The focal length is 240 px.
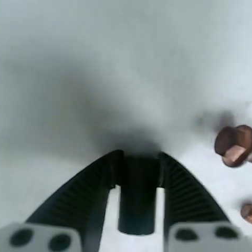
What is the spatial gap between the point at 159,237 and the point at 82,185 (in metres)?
0.093

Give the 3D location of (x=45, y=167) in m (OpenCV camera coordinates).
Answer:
(-0.048, 0.025, 0.146)

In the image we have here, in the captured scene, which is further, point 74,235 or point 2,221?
point 2,221

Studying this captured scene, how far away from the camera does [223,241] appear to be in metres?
0.072

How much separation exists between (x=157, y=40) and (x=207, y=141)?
0.062 metres

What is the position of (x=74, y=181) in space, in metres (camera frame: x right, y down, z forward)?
(-0.023, 0.025, 0.108)

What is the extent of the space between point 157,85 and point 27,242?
0.284 ft

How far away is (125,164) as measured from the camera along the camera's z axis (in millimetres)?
132

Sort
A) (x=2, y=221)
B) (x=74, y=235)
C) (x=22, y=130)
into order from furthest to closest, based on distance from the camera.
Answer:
1. (x=2, y=221)
2. (x=22, y=130)
3. (x=74, y=235)

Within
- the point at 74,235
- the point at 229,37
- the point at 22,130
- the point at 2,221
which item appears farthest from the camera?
the point at 2,221

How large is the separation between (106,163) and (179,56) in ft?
0.210

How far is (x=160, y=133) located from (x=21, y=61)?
0.264 feet

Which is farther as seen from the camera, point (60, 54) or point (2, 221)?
point (2, 221)

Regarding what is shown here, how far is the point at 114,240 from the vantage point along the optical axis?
0.172 metres

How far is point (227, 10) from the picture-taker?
10.6cm

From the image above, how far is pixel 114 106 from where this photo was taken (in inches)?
5.01

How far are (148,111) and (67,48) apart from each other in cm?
5.1

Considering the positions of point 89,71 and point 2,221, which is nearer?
point 89,71

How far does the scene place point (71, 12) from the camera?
0.110 m

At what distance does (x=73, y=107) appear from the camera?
0.129m

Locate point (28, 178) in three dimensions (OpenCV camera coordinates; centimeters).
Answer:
(-6.0, 3.2, 15.0)

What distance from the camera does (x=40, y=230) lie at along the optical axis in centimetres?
7.7

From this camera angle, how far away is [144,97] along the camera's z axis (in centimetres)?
12.4
